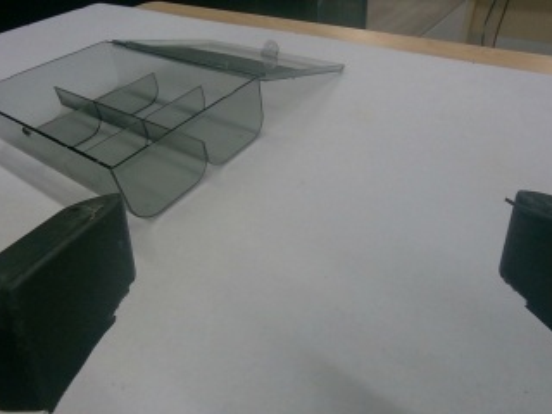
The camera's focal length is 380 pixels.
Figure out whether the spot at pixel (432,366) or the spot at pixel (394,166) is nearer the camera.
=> The spot at pixel (432,366).
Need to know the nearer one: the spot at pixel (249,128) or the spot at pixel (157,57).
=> The spot at pixel (249,128).
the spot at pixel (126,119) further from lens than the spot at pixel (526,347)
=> Yes.
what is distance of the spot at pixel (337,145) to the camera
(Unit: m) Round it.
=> About 0.27 m.
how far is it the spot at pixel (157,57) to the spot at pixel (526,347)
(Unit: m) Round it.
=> About 0.32 m.
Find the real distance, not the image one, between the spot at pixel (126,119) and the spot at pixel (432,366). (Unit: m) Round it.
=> About 0.25 m.
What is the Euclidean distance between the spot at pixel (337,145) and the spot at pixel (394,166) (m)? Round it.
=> About 0.04 m.
